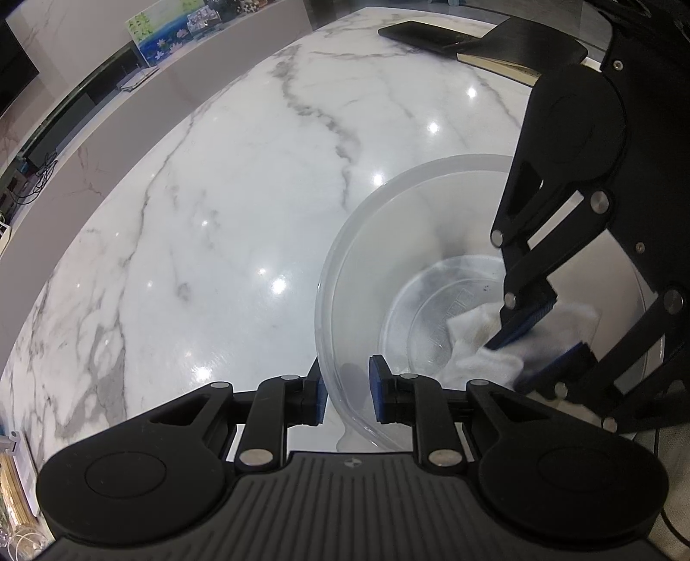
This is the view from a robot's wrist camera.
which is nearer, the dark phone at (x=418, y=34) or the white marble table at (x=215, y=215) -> white marble table
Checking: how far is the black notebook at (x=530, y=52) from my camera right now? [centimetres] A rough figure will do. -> 23
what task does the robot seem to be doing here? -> it looks like one gripper is holding the rim of a clear bowl while the other wipes the inside with a white cloth or tissue.
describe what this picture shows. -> two black robot grippers are working at a clear bowl with a crumpled white cloth or tissue in it, over a glossy white marble-look table with a few dark items at the far edge.
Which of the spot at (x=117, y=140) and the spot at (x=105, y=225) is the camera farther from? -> spot at (x=117, y=140)
